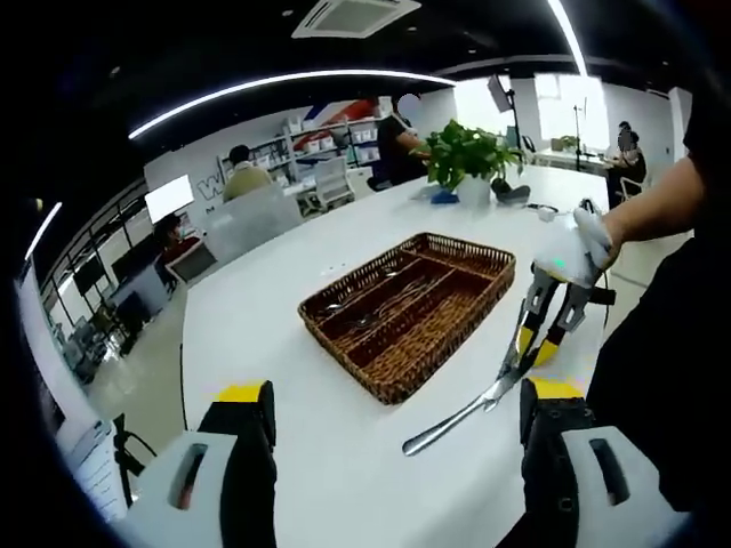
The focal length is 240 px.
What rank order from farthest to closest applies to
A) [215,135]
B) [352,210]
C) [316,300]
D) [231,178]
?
[215,135] > [231,178] > [352,210] > [316,300]

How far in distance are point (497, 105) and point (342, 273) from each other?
2.26 m

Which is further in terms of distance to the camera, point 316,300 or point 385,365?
point 316,300

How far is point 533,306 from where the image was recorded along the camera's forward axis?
25.7 centimetres

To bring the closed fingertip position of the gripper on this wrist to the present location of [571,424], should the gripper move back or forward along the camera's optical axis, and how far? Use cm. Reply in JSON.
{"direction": "back", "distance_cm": 6.7}

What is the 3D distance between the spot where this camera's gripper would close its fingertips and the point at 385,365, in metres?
0.22

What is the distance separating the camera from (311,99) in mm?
3983

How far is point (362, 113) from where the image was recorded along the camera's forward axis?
186.25 inches

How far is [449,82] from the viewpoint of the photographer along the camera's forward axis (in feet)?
13.21

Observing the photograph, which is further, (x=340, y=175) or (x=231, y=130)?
(x=231, y=130)

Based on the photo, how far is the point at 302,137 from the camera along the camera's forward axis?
4.32 m

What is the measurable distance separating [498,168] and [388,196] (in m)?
0.63

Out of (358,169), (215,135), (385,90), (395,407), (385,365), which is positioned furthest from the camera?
(385,90)

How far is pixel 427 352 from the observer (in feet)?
0.92

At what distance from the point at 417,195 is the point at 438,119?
5.49 meters

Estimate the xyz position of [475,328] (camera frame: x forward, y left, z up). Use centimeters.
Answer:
(35.3, -13.5, -7.4)

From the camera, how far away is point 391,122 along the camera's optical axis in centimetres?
142.7

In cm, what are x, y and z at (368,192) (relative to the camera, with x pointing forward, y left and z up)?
(301.3, 26.2, 115.8)

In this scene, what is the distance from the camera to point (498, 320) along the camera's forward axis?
357 millimetres

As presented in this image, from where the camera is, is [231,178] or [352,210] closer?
[352,210]

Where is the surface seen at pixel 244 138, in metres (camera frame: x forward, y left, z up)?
(3.811, 3.060, 3.030)

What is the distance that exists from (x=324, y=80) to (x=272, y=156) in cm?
199.3

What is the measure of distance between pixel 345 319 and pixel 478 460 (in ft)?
0.97

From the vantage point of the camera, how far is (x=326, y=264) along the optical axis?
660 mm

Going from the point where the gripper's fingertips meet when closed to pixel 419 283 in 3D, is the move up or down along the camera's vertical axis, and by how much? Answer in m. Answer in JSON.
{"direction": "up", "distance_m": 0.044}

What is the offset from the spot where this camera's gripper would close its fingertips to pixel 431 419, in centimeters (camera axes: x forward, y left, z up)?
(12.2, -5.3, -11.2)

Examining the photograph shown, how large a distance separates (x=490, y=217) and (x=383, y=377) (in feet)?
2.07
